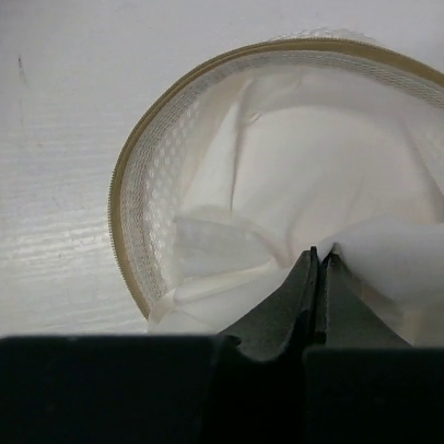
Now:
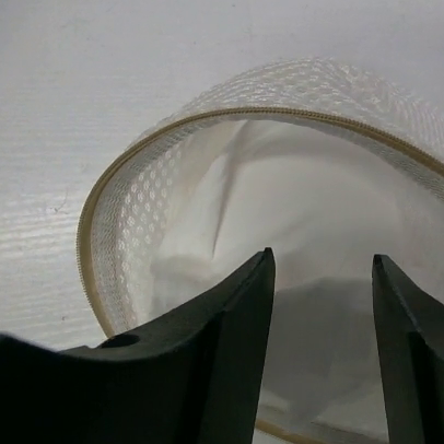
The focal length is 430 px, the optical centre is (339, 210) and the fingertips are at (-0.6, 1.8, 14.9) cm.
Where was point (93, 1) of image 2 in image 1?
out of view
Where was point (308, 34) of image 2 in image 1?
[332, 12]
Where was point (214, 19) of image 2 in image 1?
[248, 1]
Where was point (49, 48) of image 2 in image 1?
[102, 31]
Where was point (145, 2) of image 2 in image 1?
out of view
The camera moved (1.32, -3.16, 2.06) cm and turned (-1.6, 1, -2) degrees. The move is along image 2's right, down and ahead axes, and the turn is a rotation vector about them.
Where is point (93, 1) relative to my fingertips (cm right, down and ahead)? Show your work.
Same point in image 1: out of view, so can't triangulate
Depth ≈ 22.5 cm
Right of the camera ≈ -13.1 cm
Down from the camera ≈ -11.1 cm
Offset = (right, down, depth) - fingertips = (-13.1, -11.1, 22.5) - (-0.6, 1.8, 14.9) = (-12.5, -12.9, 7.6) cm
If I closed now, would that point be between the fingertips? no
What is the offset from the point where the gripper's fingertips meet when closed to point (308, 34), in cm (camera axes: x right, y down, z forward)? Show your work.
Same point in image 1: (332, 12)
Lens distortion: small
With the camera's turn undone = (332, 12) rotated by (1.6, -1, 2) degrees = (332, -3)
Disparity in y = -3 - 34 = -37 px
Pixels from centre = -3 - 210 = -213 px
Depth = (focal length * move down - pixels from centre * move ahead) / disparity = (430 * (-3.16) - (-213) * 2.06) / (-37) = (-1358.8 - (-438.78)) / (-37) = -920.02 / (-37) = 24.9 cm
Right of the camera = (x - centre x) * depth / focal length = (308 - 339) * 24.9 / 430 = -1.8 cm
Down from the camera = (y - centre y) * depth / focal length = (34 - 210) * 24.9 / 430 = -10.2 cm
Offset = (right, down, depth) - fingertips = (-1.8, -10.2, 24.9) - (-0.6, 1.8, 14.9) = (-1.2, -12.0, 10.0) cm
If I closed now, would that point be between the fingertips? no
